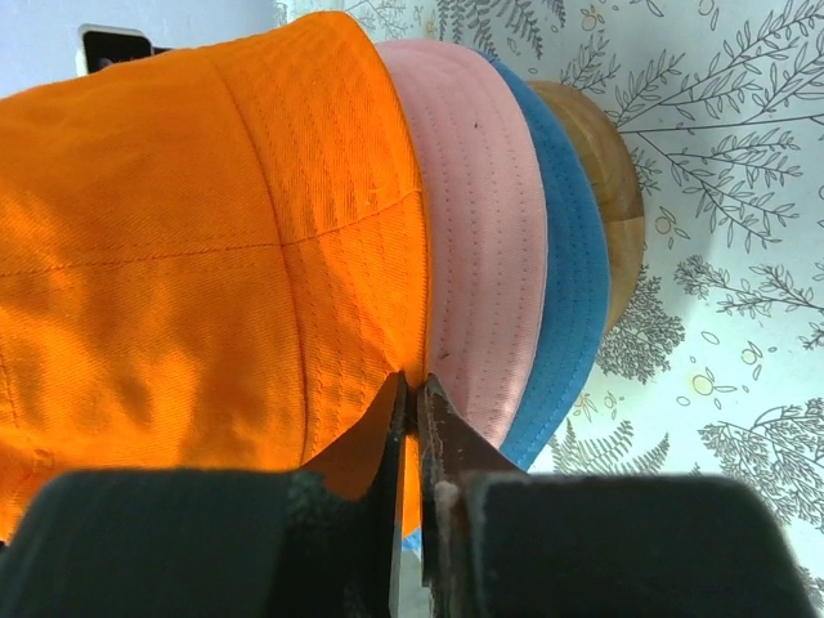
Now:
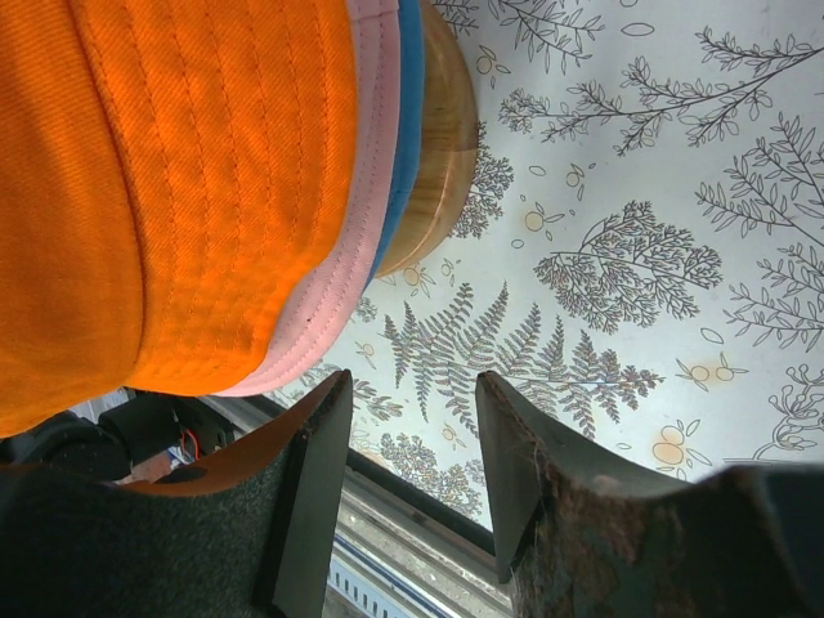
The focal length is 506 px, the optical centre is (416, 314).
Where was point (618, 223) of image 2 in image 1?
[799, 415]
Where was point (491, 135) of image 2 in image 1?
[664, 292]
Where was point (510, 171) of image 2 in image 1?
[681, 331]
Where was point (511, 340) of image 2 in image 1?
hidden
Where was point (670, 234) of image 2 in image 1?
out of view
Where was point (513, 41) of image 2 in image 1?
[694, 210]
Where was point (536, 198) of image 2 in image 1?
[706, 364]
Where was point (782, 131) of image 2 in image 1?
out of view
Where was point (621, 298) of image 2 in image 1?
[796, 492]
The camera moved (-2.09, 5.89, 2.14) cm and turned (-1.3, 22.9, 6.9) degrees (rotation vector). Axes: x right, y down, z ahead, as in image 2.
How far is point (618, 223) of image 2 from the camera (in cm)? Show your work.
In image 1: (799, 415)
Lens distortion: small
Corrected for the turn = (799, 415) rotated by (1.3, -22.9, -6.9) degrees = (550, 359)
Shift in y = 359 - 223 = 136 px
Pixels from centre = 359 - 314 = 45 px
Depth = (focal length * move down - pixels from centre * move ahead) / shift = (506 * 5.89 - 45 * 2.14) / 136 = (2980.34 - 96.3) / 136 = 2884.04 / 136 = 21.2 cm
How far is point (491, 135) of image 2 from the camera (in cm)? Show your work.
In image 1: (664, 292)
Lens distortion: small
Corrected for the turn = (664, 292) rotated by (1.3, -22.9, -6.9) degrees = (440, 268)
Shift in y = 268 - 135 = 133 px
Pixels from centre = 268 - 314 = -46 px
Depth = (focal length * move down - pixels from centre * move ahead) / shift = (506 * 5.89 - (-46) * 2.14) / 133 = (2980.34 - (-98.44)) / 133 = 3078.78 / 133 = 23.1 cm
